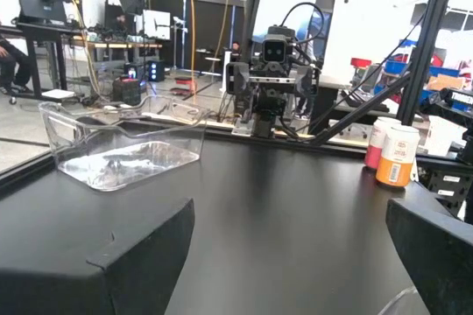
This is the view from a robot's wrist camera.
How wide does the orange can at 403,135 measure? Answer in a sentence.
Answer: The real width of the orange can at 403,135 is roughly 6.7 cm.
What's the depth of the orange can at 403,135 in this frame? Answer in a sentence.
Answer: The camera sees the orange can at 403,135 at a depth of 60.0 cm.
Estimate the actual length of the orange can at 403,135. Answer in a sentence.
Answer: The actual length of the orange can at 403,135 is close to 13.5 cm.
